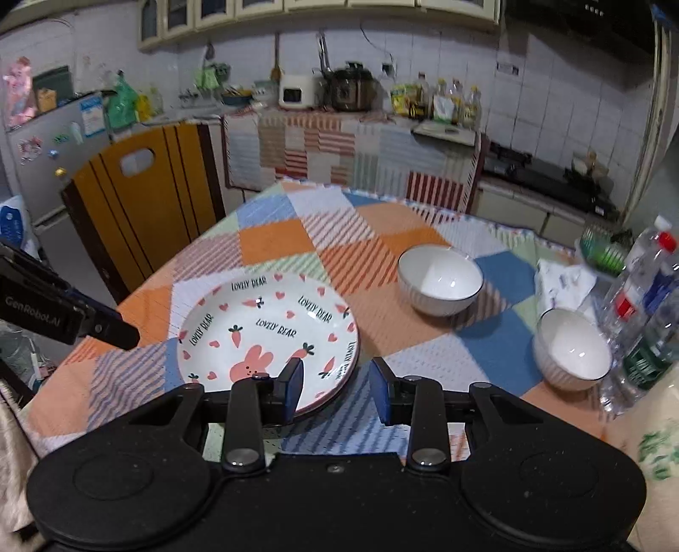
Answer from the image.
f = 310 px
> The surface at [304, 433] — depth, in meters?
It's roughly 0.302 meters from the lens.
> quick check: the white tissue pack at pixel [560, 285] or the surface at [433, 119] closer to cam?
I'd say the white tissue pack at pixel [560, 285].
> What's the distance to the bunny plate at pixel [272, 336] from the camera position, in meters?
Approximately 0.363 meters.
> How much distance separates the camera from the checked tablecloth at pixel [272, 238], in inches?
The depth is 22.3 inches.
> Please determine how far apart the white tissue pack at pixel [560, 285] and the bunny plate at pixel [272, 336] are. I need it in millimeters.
approx 418 millimeters
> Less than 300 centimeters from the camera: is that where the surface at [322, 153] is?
yes
